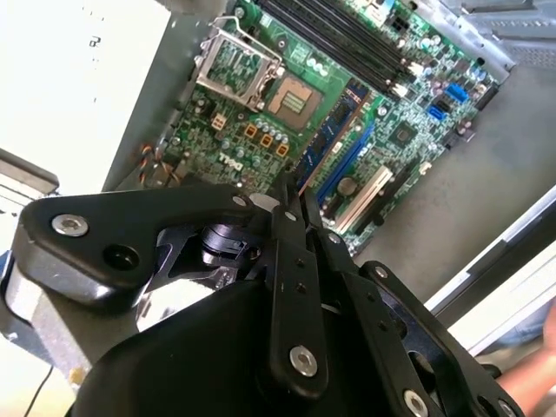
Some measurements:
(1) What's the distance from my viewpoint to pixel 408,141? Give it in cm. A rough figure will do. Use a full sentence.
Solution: The distance from the camera to pixel 408,141 is 35 cm.
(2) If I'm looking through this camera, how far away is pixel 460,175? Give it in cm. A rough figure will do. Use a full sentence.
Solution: In camera coordinates, pixel 460,175 has a depth of 32 cm.
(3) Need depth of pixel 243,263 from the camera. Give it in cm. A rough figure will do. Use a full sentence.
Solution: Pixel 243,263 sits 11 cm from the camera.
